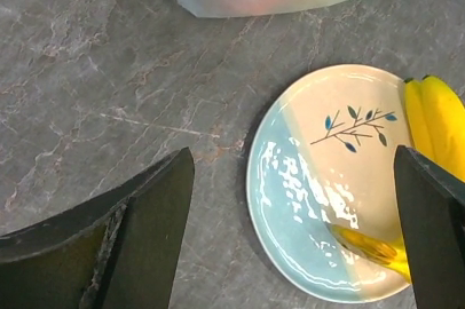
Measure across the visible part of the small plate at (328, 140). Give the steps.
True size ~ 19.9 cm
Edges: (325, 298), (331, 66)
Size in pixels = sqrt((331 - 325)**2 + (298 - 66)**2) = 232 px
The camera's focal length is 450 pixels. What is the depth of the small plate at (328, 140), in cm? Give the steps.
Depth = focal length * true size / size in pixels = 450 * 19.9 / 232 = 38.6 cm
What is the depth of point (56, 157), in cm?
32.4
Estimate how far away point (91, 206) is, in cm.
9.5
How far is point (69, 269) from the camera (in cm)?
6.8
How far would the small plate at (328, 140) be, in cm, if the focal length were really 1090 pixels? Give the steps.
Depth = focal length * true size / size in pixels = 1090 * 19.9 / 232 = 93.5 cm
